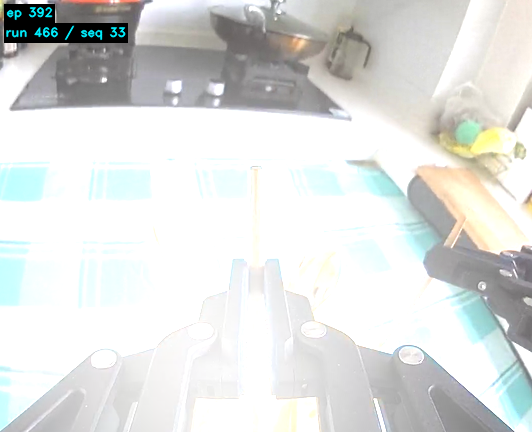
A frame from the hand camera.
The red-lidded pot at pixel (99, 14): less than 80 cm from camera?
Yes.
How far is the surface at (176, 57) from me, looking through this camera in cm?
75.8 cm.
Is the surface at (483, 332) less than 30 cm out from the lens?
No.
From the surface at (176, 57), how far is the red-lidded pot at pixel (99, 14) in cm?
30.4 cm.
